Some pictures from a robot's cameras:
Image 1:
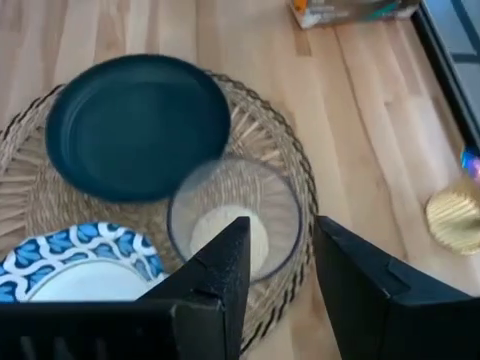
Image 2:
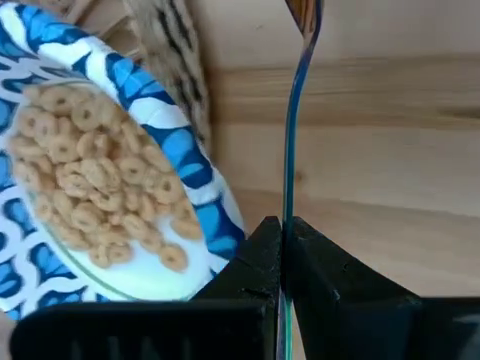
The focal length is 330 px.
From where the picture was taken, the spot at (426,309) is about 4 centimeters away.
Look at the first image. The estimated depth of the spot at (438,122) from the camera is 43 centimeters.
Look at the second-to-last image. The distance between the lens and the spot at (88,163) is 37 centimeters.
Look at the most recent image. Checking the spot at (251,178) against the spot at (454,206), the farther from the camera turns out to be the spot at (251,178).
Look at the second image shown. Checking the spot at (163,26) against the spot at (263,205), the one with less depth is the spot at (163,26).
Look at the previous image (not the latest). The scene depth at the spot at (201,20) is 49 centimeters.
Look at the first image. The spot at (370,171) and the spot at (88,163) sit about 33 centimeters from each other.
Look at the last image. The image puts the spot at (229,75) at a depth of 14 centimeters.
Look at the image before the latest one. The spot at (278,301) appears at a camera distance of 32 centimeters.
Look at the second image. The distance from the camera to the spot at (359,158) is 14 centimeters.
